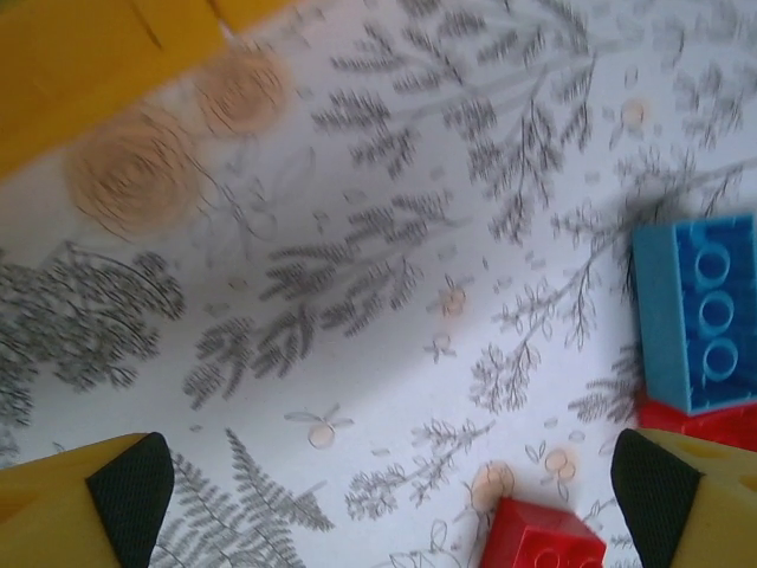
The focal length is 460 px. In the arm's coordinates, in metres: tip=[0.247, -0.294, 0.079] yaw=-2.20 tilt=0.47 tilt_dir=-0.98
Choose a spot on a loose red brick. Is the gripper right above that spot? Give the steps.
Loose red brick: at (544, 539)
Where the gripper would land: (357, 384)
Error right in the picture ≈ 0.061 m
Error up in the picture ≈ -0.051 m
Picture right, in the arm's axes = (cos(yaw), sin(yaw)) = (cos(-2.20), sin(-2.20)) = (-0.589, -0.808)
Picture up, in the arm's axes = (-sin(yaw), cos(yaw)) = (0.808, -0.589)
Move = error right · picture right + error up · picture up = 0.061 · (-0.589, -0.808) + (-0.051) · (0.808, -0.589) = (-0.077, -0.019) m
Goal = tip + move = (0.247, -0.294) + (-0.077, -0.019) = (0.170, -0.313) m
Length of the move = √((-0.077)² + (-0.019)²) = 0.079 m
Lined up (within 0.02 m)? 0.079 ≥ 0.02, so no
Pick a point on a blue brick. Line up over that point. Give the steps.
Blue brick: at (698, 320)
Where the gripper would land: (357, 384)
Error right in the picture ≈ 0.113 m
Error up in the picture ≈ 0.020 m
Picture right, in the arm's axes = (cos(yaw), sin(yaw)) = (cos(-2.20), sin(-2.20)) = (-0.589, -0.808)
Picture up, in the arm's axes = (-sin(yaw), cos(yaw)) = (0.808, -0.589)
Move = error right · picture right + error up · picture up = 0.113 · (-0.589, -0.808) + 0.020 · (0.808, -0.589) = (-0.050, -0.103) m
Goal = tip + move = (0.247, -0.294) + (-0.050, -0.103) = (0.197, -0.397) m
Length of the move = √((-0.050)² + (-0.103)²) = 0.114 m
Lined up before the move (within 0.02 m)? 0.114 ≥ 0.02, so no
